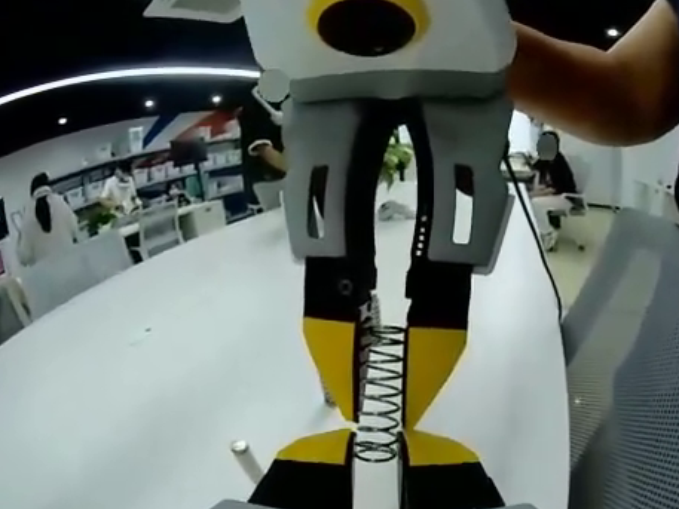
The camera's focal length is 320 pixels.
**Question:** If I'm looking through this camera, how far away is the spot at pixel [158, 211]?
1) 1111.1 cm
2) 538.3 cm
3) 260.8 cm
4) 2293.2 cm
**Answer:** 3)

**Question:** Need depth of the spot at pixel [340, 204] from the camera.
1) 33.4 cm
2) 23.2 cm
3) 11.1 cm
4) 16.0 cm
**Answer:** 3)

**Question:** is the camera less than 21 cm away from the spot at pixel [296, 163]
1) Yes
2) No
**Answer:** 1)

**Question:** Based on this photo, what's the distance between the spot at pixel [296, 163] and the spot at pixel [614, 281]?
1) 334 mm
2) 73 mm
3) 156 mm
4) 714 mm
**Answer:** 1)

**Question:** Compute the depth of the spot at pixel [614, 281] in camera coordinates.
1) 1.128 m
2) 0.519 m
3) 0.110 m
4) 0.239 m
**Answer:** 4)

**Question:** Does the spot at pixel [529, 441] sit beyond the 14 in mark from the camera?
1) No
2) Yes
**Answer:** 1)

